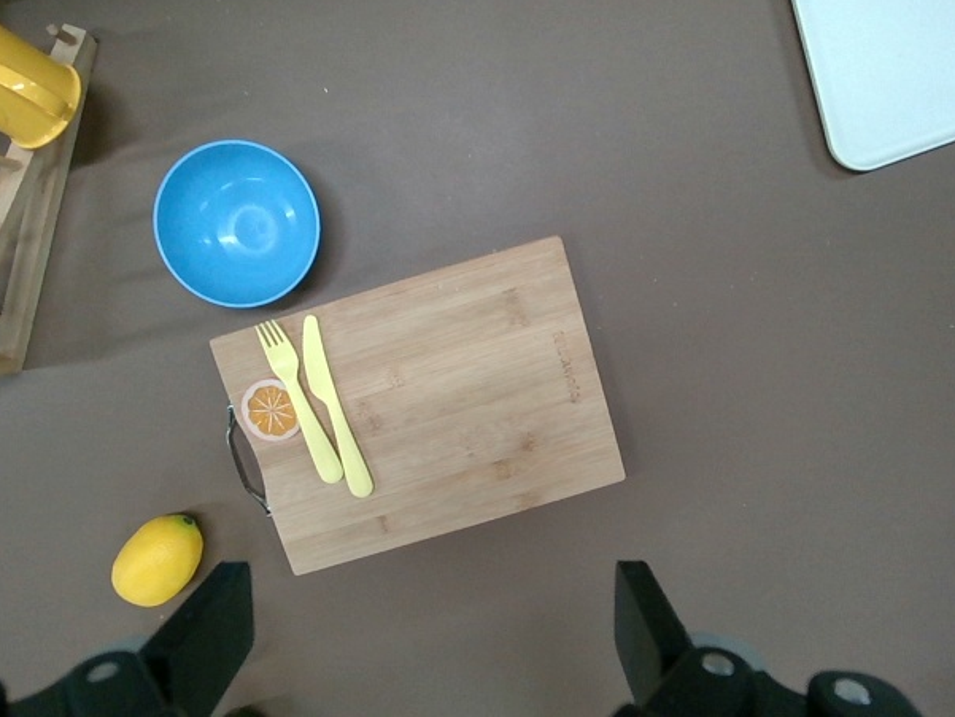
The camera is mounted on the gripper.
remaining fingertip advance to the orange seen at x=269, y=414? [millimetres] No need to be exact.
About 390 mm.

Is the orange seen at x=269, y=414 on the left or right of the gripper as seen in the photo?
Left.

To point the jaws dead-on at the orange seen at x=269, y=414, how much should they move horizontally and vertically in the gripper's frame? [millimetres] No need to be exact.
175 mm left, then 37 mm down.

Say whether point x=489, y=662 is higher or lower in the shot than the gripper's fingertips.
Lower.

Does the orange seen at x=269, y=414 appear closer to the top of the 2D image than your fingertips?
Yes.

